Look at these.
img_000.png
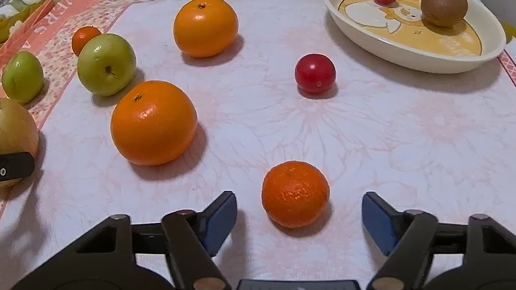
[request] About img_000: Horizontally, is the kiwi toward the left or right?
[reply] right
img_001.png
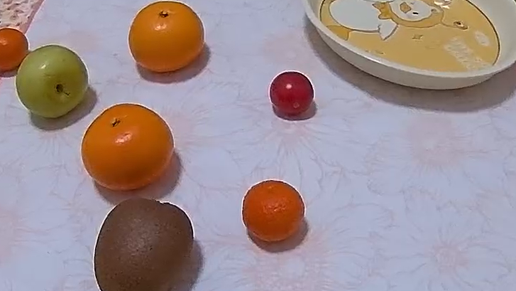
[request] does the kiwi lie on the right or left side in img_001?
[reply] left
